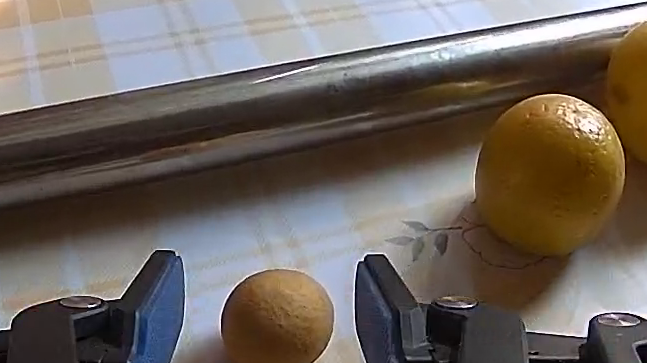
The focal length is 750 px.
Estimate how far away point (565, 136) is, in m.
0.199
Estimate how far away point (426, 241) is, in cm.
21.8
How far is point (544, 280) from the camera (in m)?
0.209
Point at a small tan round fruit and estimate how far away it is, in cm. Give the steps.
Position in the image: (277, 324)
Opposite edges: (220, 325), (334, 325)
Apparent size = 334 - 220 = 114 px
Real size ≈ 2.8 cm
Distance = focal length · real size / apparent size = 750 · 2.8 / 114 = 18.4 cm
